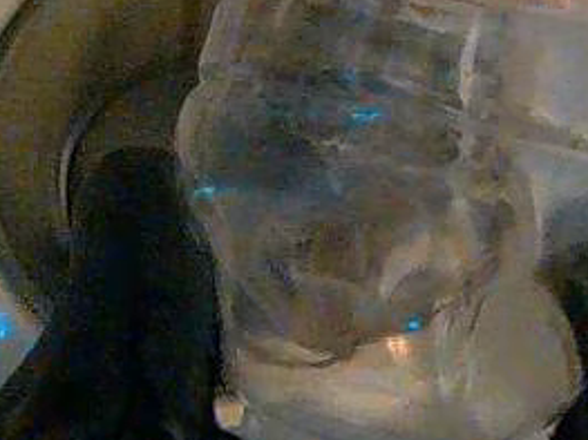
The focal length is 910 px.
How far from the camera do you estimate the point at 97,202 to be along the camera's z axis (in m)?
0.079

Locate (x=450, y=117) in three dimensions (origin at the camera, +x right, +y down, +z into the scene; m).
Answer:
(0.013, -0.009, 0.075)

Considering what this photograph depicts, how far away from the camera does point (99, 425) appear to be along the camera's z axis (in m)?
0.064

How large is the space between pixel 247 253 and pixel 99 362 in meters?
0.017

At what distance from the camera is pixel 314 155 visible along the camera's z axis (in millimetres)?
76

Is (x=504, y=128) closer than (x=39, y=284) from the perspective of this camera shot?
Yes

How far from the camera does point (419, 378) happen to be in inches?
3.14

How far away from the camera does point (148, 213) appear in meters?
0.078

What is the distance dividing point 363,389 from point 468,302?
12 mm

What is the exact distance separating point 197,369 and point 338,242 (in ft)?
0.051

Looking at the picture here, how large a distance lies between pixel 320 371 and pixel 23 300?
0.400 m

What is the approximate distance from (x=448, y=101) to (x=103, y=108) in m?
0.581

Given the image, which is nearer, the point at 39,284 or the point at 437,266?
the point at 437,266

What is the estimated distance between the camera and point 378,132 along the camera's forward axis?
2.96 inches

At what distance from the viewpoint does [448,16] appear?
76 mm

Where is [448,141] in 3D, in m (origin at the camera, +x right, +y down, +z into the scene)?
(0.013, -0.007, 0.075)

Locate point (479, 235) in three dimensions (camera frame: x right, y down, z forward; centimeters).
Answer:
(1.6, 0.1, 7.6)

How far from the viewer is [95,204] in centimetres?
7.8

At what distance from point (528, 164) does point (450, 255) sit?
0.033 feet

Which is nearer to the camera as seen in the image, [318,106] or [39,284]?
[318,106]

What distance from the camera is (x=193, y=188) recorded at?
8.0 cm
